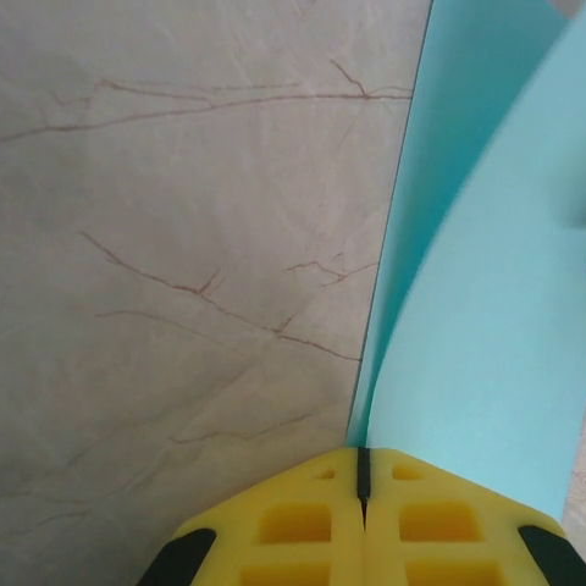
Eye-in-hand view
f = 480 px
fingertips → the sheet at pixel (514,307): 5.4 cm
